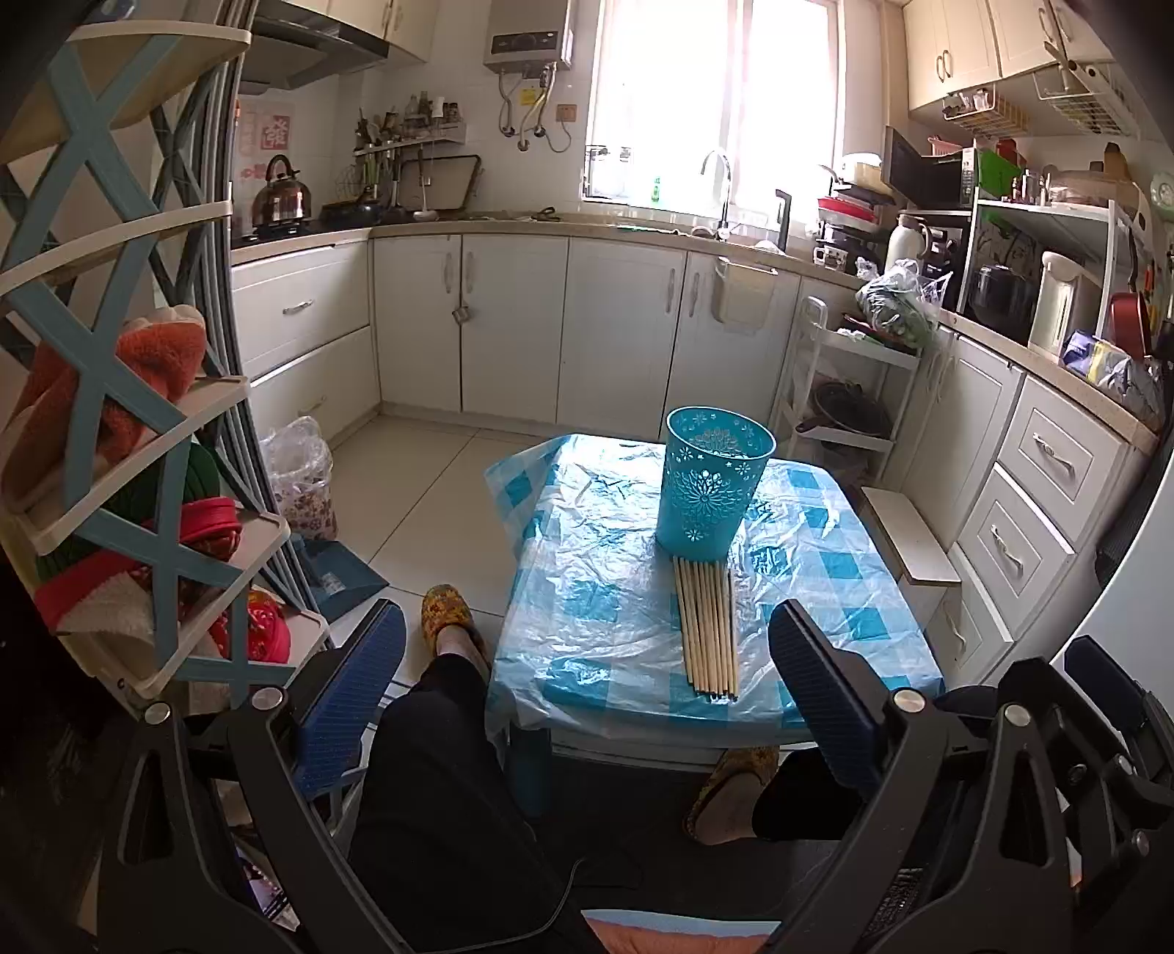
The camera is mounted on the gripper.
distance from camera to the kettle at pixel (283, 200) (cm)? about 108.0 cm
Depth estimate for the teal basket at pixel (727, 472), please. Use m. about 0.455 m
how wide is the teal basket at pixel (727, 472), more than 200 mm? no
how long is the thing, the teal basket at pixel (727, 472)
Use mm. about 191 mm
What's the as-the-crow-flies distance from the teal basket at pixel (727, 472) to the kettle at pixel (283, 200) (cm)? about 164.0 cm
